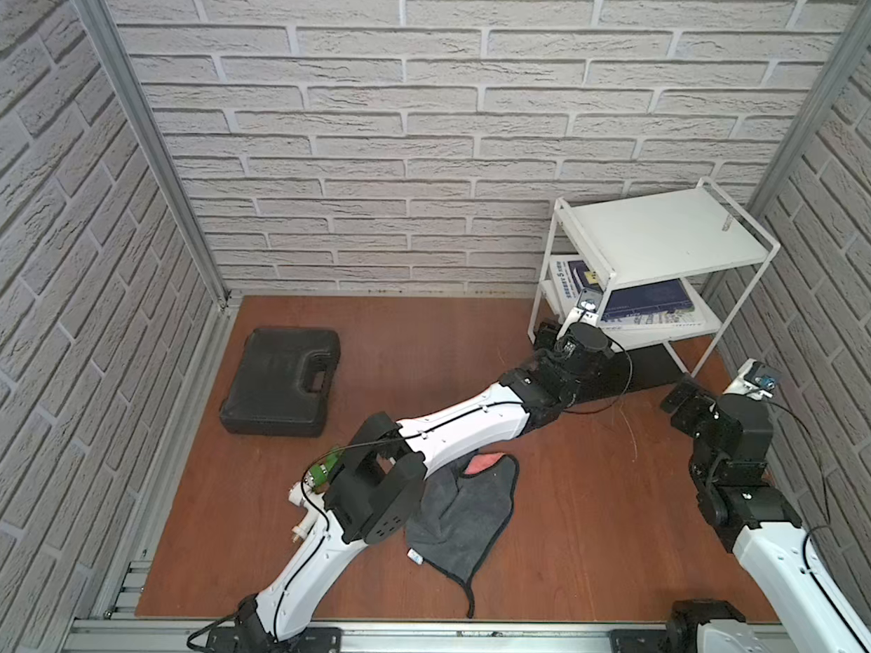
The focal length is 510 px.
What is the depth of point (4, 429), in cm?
64.0
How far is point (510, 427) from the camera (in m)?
0.650
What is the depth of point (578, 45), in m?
0.830
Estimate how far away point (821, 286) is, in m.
0.895
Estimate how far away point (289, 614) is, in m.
0.623
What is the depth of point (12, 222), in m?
0.646
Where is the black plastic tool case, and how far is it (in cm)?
(257, 384), 100.2 cm
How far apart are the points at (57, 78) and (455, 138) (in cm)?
62.2
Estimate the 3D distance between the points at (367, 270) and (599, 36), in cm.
66.4
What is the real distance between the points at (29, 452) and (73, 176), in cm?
40.3
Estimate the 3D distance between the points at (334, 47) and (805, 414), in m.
1.046
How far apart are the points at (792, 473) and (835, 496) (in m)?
0.105
